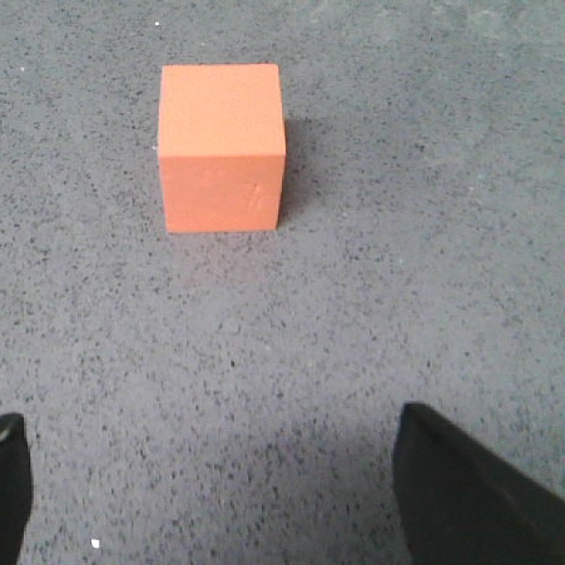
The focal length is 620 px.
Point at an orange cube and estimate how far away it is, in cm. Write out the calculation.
Pixel: (221, 115)
Opposite edges: (221, 65), (221, 231)
Apparent size = 231 - 65 = 166 px
Physical size ≈ 8.4 cm
Depth = focal length · physical size / apparent size = 620 · 8.4 / 166 = 31.4 cm
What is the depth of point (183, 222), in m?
0.33
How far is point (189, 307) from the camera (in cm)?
31.7
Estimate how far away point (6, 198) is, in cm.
35.2
